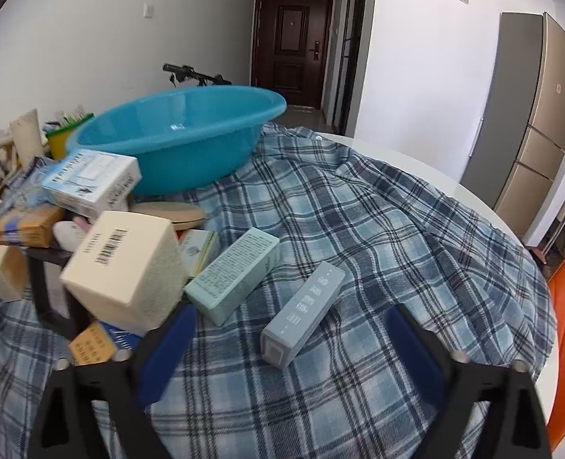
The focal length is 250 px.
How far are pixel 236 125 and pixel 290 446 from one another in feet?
0.892

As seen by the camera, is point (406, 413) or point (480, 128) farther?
point (480, 128)

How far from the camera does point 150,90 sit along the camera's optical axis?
3.754ft

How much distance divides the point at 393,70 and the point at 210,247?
1558 mm

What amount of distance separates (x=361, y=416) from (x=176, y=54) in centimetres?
195.9

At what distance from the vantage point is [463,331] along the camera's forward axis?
0.159 m

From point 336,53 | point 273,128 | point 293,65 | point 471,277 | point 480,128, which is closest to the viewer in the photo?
point 471,277

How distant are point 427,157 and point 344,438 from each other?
183.2 centimetres

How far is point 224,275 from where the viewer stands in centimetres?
16.6

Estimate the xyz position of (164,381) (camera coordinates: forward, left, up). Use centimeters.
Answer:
(6.6, 4.1, -5.2)

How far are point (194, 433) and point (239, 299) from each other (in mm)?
104

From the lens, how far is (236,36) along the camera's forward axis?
7.777 ft

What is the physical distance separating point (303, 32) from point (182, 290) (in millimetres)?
4244

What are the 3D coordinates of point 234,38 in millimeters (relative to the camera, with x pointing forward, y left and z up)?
(2305, 612, 2368)

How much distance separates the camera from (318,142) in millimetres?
426

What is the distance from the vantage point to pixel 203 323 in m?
0.167

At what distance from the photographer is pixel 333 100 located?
2961mm

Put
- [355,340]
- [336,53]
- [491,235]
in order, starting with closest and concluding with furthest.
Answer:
[355,340] → [491,235] → [336,53]

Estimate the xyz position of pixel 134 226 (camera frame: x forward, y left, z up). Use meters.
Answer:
(0.126, 0.088, 0.002)

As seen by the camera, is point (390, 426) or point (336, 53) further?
point (336, 53)

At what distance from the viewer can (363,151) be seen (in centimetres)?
46.8

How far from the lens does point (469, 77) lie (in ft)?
3.383

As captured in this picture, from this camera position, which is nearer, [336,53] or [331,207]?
[331,207]
